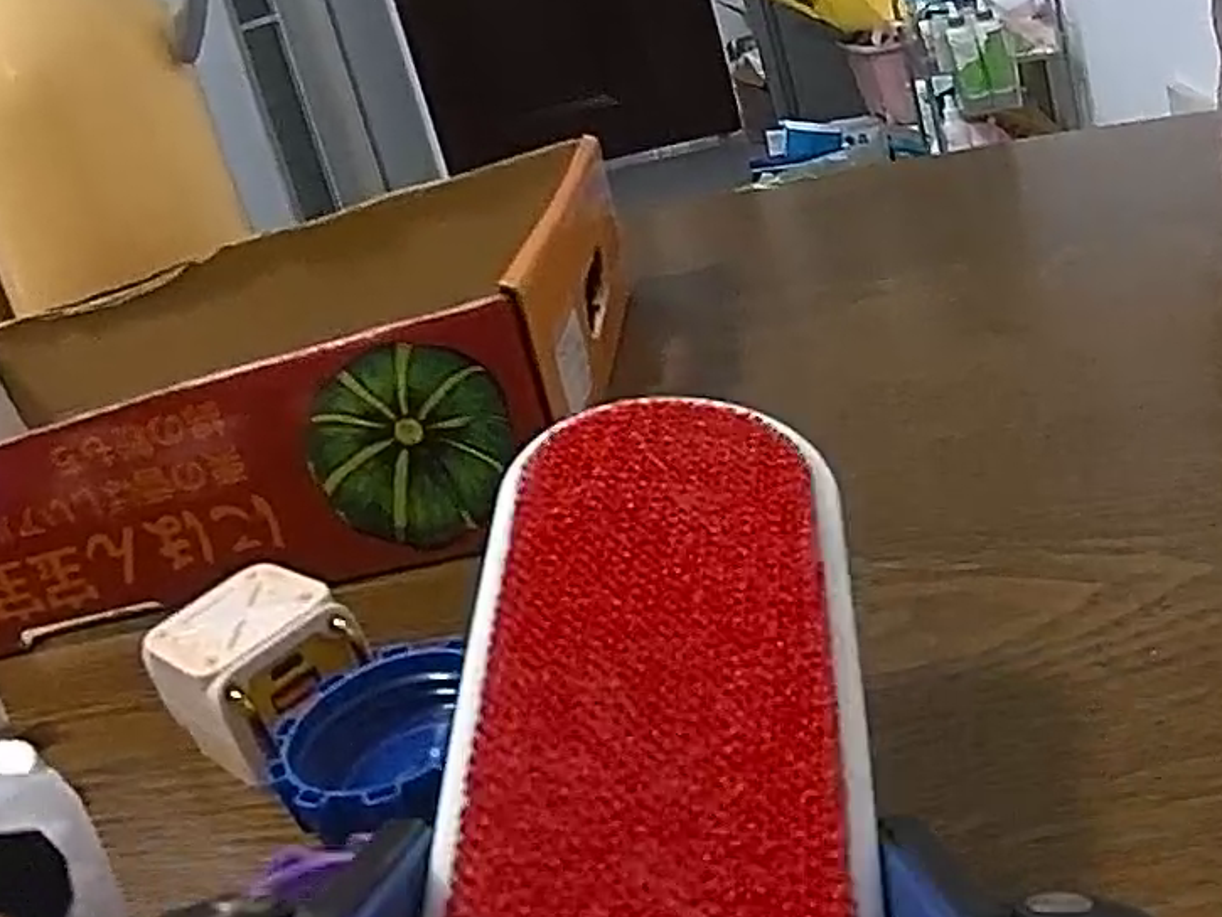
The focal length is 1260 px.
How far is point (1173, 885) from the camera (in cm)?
18.3
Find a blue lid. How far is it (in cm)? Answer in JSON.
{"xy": [344, 798], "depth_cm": 22.6}
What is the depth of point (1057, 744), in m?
0.22
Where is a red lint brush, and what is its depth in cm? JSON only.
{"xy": [653, 906], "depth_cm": 12.2}
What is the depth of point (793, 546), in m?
0.16
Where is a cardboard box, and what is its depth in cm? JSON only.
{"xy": [326, 395], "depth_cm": 32.2}
